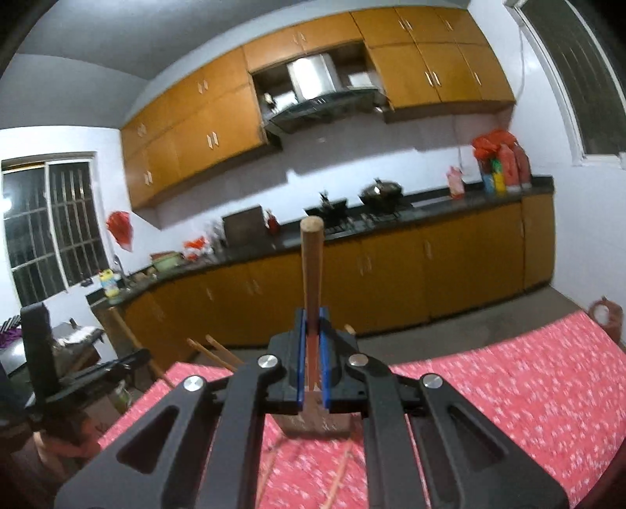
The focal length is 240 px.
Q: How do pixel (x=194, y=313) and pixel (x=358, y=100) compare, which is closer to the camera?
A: Pixel (x=358, y=100).
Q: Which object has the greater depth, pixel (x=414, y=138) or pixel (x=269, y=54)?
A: Pixel (x=414, y=138).
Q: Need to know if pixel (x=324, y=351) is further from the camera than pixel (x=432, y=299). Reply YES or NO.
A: NO.
